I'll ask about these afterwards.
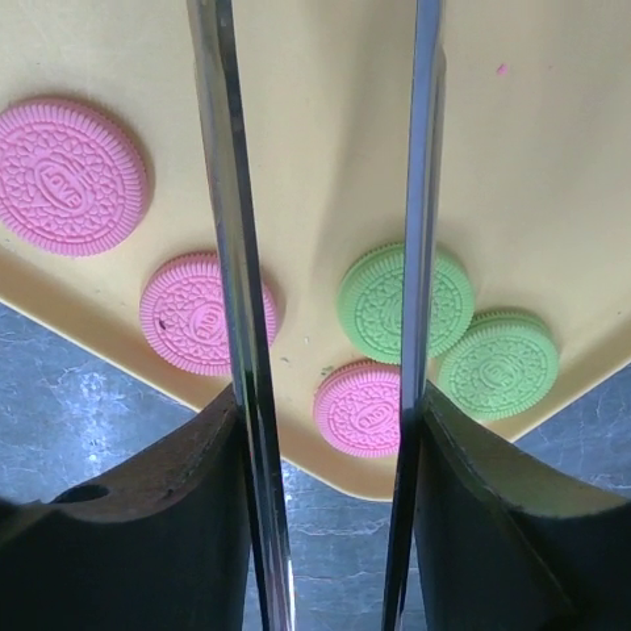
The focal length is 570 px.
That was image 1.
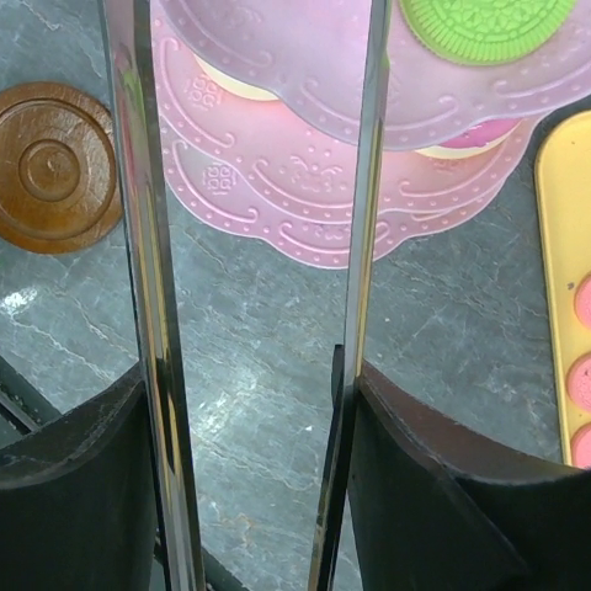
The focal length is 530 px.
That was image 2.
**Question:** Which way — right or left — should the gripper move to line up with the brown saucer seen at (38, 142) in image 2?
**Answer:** Left.

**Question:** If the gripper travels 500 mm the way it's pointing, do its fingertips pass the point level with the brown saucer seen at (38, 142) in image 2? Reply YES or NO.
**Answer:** YES.

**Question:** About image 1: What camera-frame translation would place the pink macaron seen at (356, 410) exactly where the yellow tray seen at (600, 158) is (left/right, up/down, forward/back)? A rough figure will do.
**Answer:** Right by 71 mm, up by 82 mm, back by 44 mm.

